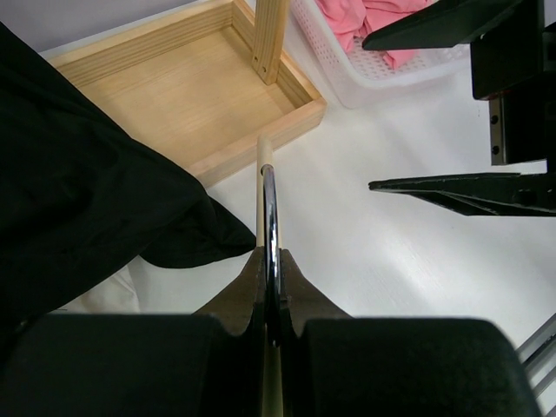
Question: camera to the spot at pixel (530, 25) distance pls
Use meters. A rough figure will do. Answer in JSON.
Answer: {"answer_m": 0.18}

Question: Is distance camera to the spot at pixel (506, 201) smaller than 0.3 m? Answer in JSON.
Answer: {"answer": true}

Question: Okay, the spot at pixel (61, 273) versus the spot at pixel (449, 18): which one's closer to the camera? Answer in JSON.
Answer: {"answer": "spot at pixel (449, 18)"}

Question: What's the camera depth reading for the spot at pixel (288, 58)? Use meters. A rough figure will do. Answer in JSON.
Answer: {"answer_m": 0.48}

